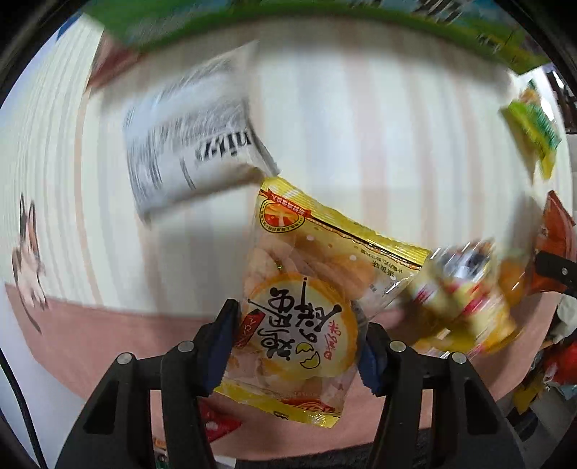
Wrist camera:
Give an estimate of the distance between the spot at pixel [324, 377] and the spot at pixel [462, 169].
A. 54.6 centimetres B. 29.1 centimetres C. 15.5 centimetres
C.
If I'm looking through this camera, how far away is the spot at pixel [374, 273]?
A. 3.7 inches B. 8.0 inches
A.
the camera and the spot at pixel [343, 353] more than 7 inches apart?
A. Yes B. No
B.
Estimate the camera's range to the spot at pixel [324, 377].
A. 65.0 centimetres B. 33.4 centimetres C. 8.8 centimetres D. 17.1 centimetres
C.
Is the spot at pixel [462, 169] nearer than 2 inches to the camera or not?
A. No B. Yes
A.
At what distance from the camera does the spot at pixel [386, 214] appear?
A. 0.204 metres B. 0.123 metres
B.
